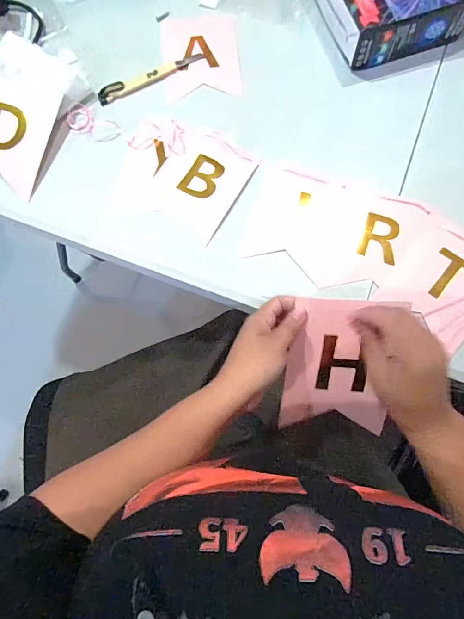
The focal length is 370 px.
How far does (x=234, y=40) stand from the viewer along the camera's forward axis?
59.5 cm

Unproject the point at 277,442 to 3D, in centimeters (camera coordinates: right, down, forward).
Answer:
(5.5, 16.3, 45.2)

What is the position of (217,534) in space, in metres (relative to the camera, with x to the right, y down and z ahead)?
(-0.008, 0.131, 0.215)

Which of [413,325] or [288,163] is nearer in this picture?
[413,325]

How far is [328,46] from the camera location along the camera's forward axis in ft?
1.922

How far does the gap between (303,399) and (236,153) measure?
1.182 feet

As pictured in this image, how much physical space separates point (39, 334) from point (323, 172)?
1.435 m

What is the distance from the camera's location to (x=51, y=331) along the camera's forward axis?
157.7 centimetres

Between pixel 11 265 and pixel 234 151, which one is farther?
pixel 11 265

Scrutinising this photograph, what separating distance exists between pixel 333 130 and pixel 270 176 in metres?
0.125

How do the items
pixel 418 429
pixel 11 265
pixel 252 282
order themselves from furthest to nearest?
pixel 11 265, pixel 252 282, pixel 418 429

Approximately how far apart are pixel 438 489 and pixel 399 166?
426mm

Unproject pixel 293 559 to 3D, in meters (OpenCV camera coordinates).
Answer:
(0.036, 0.145, 0.214)

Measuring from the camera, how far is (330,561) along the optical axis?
0.213 meters

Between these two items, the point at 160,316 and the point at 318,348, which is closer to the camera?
the point at 318,348

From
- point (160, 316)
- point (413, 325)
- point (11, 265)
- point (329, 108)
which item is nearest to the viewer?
point (413, 325)

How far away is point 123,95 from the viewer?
0.569 metres

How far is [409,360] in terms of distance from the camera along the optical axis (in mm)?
295

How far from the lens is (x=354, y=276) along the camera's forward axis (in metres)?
0.489

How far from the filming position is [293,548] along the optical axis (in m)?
0.217

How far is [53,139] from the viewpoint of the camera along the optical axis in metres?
0.547

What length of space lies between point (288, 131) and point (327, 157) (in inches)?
2.83

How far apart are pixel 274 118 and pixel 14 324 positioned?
1408 mm
